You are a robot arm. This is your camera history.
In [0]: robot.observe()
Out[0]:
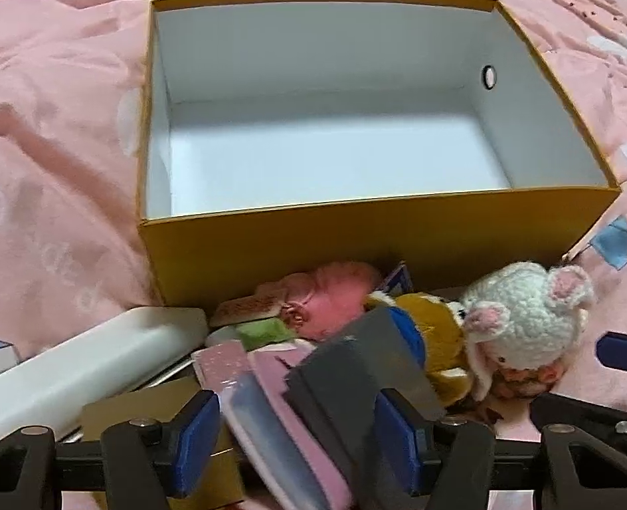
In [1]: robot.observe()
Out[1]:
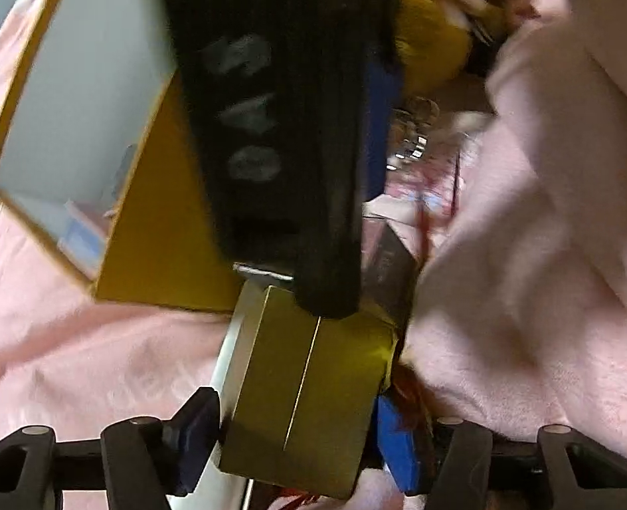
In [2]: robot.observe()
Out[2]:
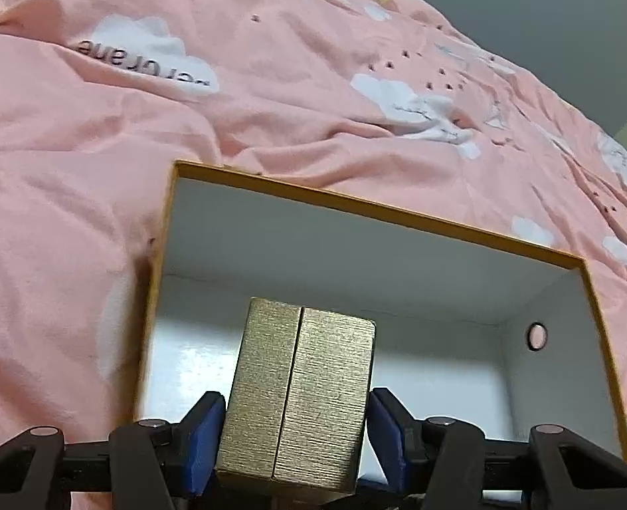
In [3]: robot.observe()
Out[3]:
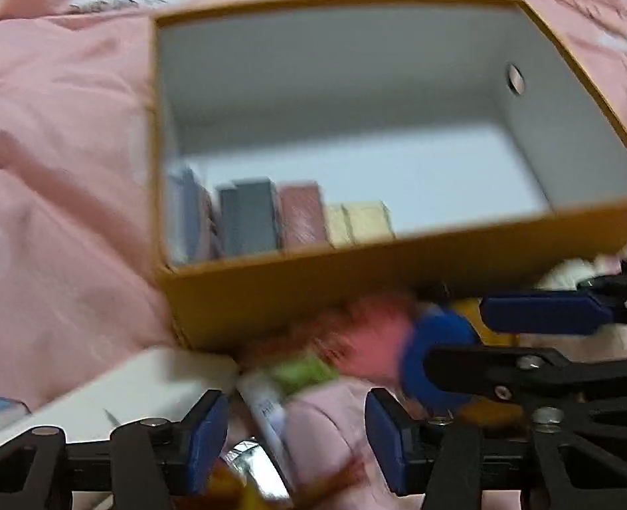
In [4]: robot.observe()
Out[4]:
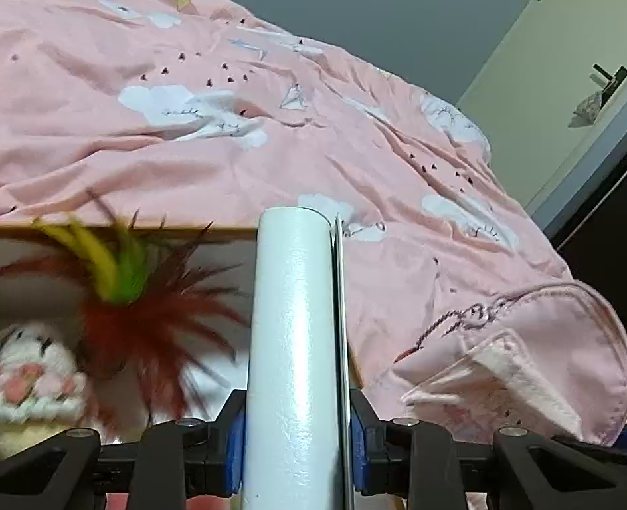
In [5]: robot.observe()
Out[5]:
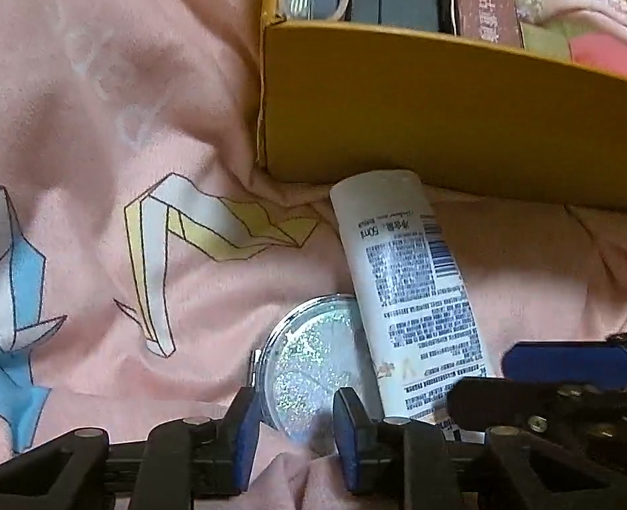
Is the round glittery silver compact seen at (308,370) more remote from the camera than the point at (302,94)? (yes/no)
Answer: Yes
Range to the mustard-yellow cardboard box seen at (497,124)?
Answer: 6.2 inches
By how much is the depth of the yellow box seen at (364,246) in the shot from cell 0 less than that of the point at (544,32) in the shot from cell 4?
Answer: 74.0 inches
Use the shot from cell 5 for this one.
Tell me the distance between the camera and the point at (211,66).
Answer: 7.3 inches
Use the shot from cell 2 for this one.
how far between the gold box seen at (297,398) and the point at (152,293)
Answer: 4.2 inches
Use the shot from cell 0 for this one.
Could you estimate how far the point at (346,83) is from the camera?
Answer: 17.4 inches
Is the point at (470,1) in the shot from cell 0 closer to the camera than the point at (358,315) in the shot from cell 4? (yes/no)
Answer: Yes
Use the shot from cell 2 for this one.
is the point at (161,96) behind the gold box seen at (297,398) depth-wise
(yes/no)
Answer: Yes
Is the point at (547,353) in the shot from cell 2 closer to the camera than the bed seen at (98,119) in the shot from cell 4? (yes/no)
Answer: Yes
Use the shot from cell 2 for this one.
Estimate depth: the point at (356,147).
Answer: 18.9 inches
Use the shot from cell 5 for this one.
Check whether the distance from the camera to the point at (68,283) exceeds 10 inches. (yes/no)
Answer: No
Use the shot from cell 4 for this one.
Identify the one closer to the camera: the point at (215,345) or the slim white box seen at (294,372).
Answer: The slim white box seen at (294,372)
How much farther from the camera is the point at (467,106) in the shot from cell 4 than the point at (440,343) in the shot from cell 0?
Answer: 91.8 inches
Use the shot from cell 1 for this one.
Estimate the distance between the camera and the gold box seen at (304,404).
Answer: 5.2 inches
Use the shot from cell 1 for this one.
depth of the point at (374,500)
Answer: 5.1 inches
